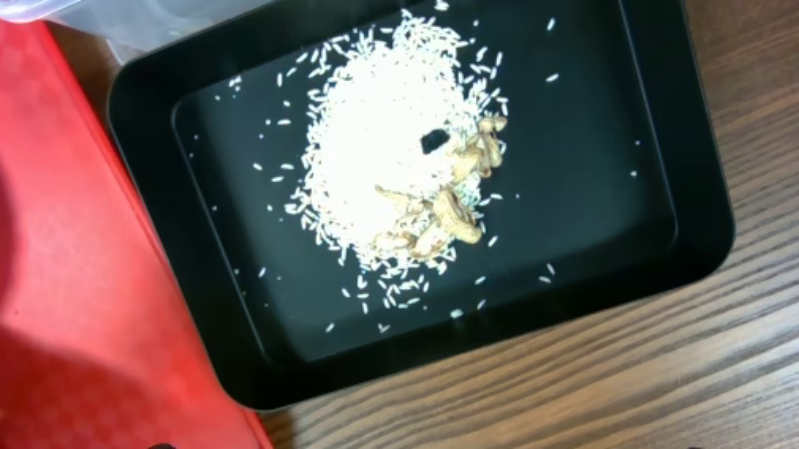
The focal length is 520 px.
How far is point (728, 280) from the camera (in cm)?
28.3
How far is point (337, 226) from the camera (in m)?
0.287
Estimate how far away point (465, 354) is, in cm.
30.0
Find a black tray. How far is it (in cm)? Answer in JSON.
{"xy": [628, 230], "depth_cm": 27.9}
